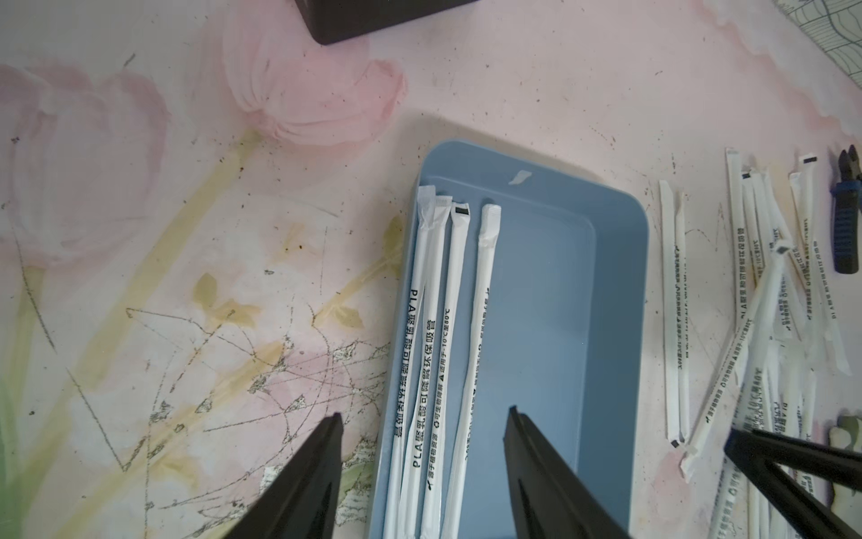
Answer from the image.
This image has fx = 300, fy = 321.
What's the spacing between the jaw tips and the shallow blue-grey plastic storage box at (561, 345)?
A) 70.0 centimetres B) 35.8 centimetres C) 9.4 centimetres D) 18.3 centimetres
D) 18.3 centimetres
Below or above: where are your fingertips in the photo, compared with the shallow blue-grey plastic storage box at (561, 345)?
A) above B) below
B) below
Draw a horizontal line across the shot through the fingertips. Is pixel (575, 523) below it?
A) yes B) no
A) yes
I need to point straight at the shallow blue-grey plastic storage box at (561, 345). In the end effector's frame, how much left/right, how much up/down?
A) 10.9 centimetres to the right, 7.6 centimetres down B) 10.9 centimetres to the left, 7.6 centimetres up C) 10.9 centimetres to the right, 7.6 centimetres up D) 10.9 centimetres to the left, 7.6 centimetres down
A) 10.9 centimetres to the right, 7.6 centimetres down
